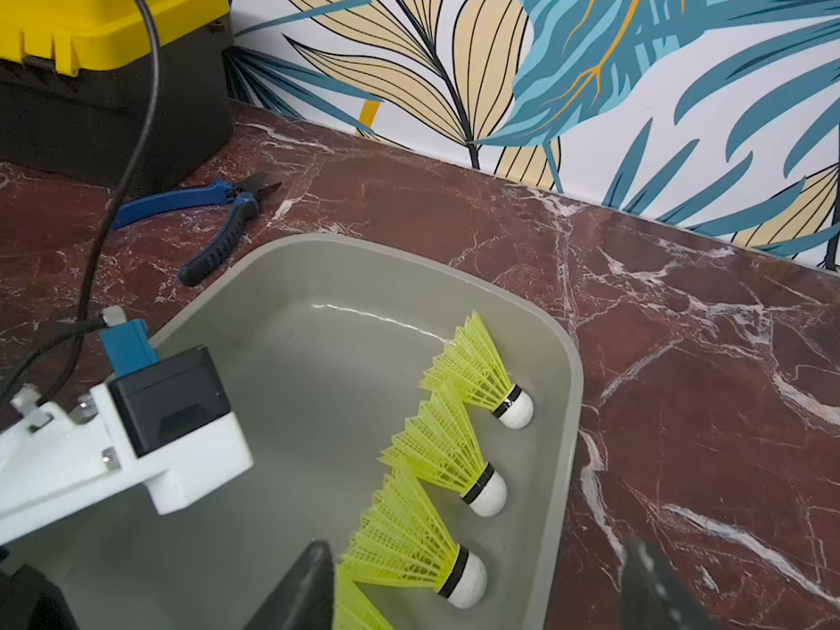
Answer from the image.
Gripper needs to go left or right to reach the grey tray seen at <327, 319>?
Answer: Left!
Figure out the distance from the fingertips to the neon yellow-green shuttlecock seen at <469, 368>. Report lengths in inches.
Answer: The fingertips are 9.7 inches from the neon yellow-green shuttlecock seen at <469, 368>.
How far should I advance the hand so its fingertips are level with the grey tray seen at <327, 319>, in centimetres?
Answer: Estimated 28.8 centimetres.
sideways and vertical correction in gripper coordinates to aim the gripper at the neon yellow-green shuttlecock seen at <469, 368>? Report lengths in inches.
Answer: The in-plane displacement from the gripper axis to the neon yellow-green shuttlecock seen at <469, 368> amounts to 0.2 inches to the left and 4.5 inches down.
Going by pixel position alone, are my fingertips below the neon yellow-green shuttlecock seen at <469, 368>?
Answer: Yes.
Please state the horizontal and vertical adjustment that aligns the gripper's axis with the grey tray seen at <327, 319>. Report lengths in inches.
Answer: To line the gripper up with the grey tray seen at <327, 319> in its own frame, it should move 4.9 inches to the left and 4.7 inches down.
